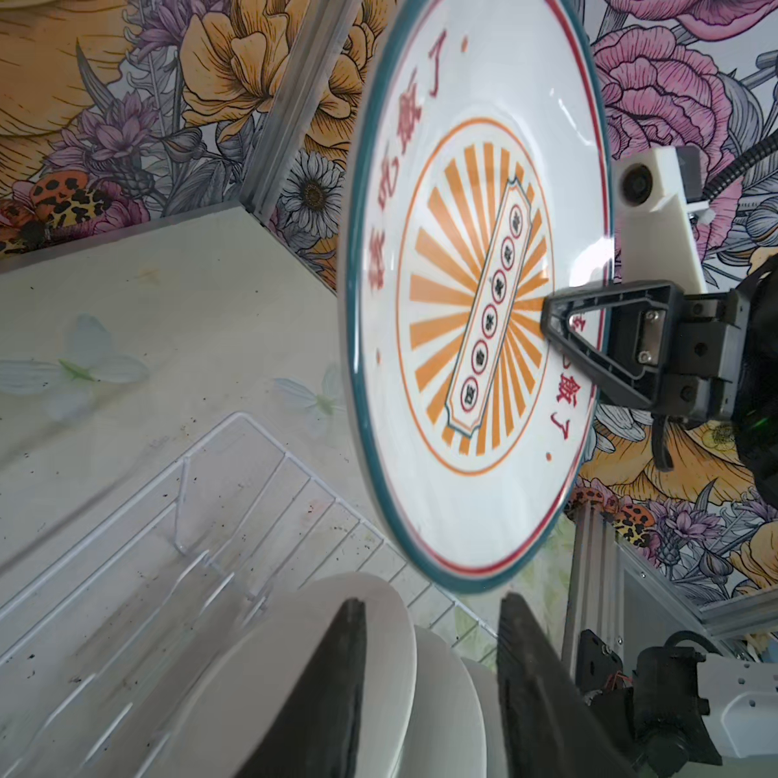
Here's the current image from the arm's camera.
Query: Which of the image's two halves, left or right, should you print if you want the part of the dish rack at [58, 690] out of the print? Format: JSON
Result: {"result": "right"}
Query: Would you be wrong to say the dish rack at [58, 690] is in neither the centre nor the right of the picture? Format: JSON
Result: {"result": "no"}
